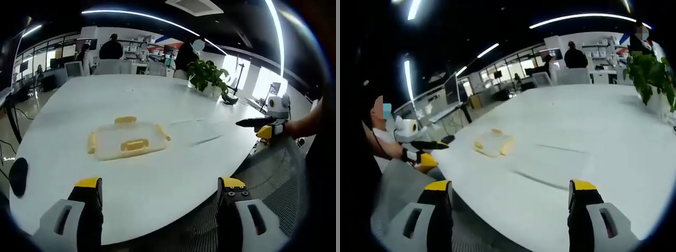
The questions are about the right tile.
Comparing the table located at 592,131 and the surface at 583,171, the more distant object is the table located at 592,131.
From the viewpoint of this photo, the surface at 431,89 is 4236 millimeters away.
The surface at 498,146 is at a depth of 376 millimeters.
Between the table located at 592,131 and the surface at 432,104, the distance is 5924 millimeters.
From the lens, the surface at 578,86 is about 803 millimeters away.
